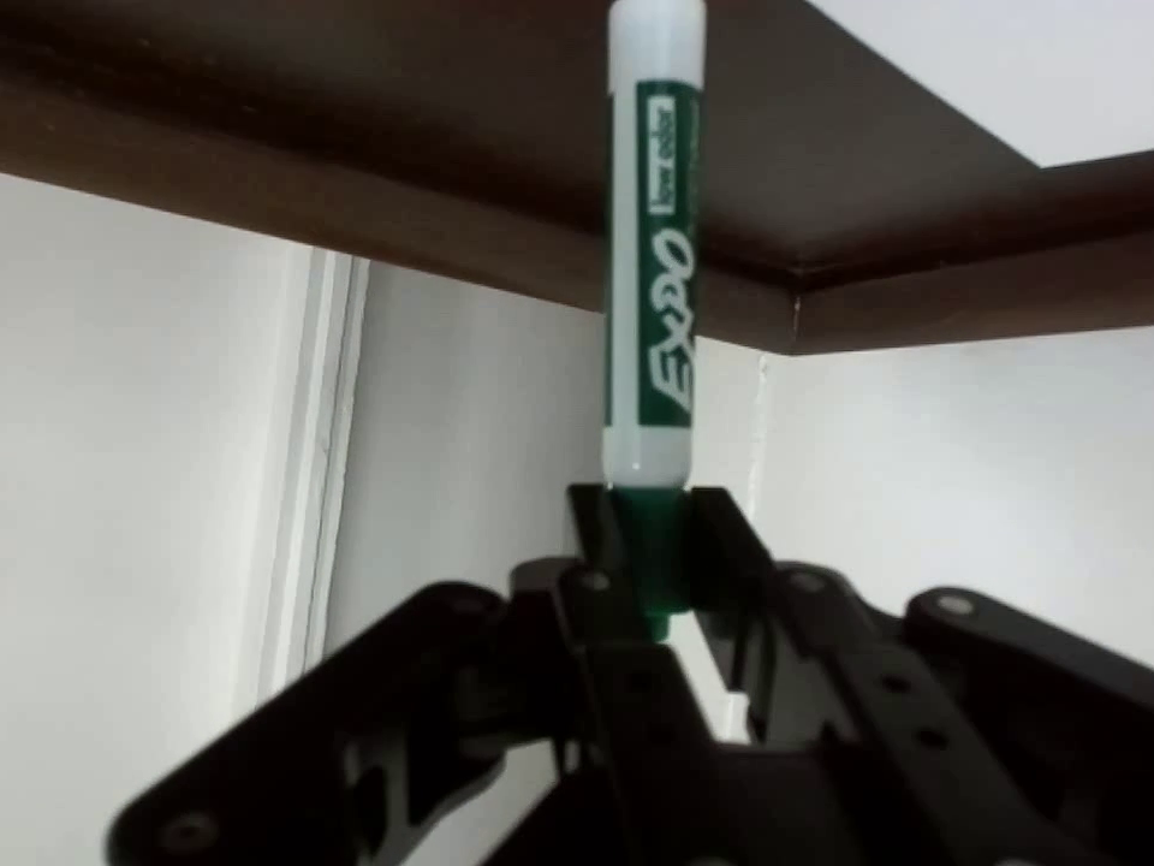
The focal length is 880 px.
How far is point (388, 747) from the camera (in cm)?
9.8
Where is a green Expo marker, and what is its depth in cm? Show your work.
Location: (656, 202)
Endpoints: (607, 316), (692, 318)
Size in the image = √((692 - 607)² + (318 - 316)²) = 85 px
Actual size ≈ 1.5 cm
Depth = focal length · actual size / size in the image = 880 · 1.5 / 85 = 15.5 cm
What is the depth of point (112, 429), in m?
1.202
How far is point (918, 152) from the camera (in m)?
0.245
